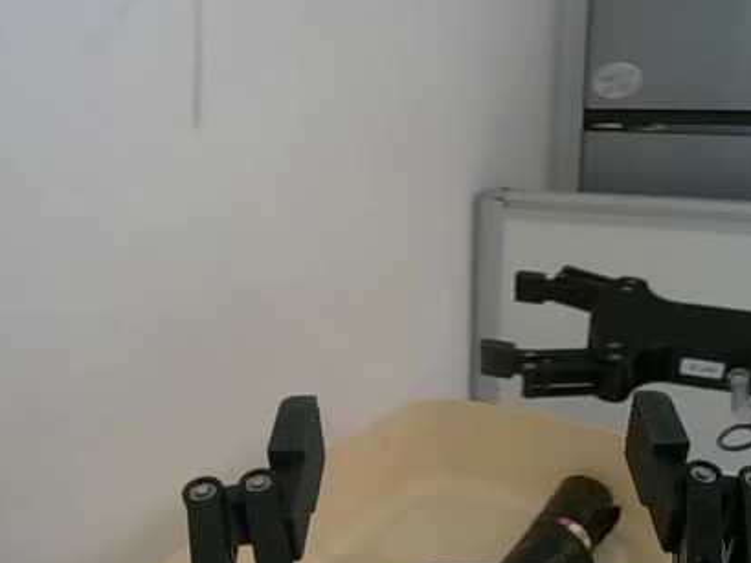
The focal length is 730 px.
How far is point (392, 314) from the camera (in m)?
0.723
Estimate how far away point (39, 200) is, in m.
0.370
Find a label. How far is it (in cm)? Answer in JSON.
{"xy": [616, 81], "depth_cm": 104.3}
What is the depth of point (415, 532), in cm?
61.0
